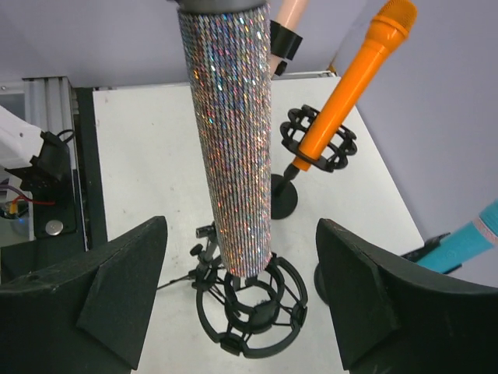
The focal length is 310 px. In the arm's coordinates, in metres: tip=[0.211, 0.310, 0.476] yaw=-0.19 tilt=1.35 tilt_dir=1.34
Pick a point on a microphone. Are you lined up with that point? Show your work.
Microphone: at (476, 238)
Where the gripper would land if lowered vertically: (208, 280)
Error right in the picture ≈ 0.291 m
Error up in the picture ≈ 0.052 m
Picture right, in the arm's axes = (cos(yaw), sin(yaw)) = (cos(-0.19), sin(-0.19)) = (0.982, -0.189)
Picture up, in the arm's axes = (-sin(yaw), cos(yaw)) = (0.189, 0.982)
Move = error right · picture right + error up · picture up = 0.291 · (0.982, -0.189) + 0.052 · (0.189, 0.982) = (0.296, -0.004) m
Target = tip + move = (0.211, 0.310) + (0.296, -0.004) = (0.507, 0.306) m
Length of the move = √(0.296² + (-0.004)²) = 0.296 m
Lined up (within 0.02 m)? 0.296 ≥ 0.02, so no
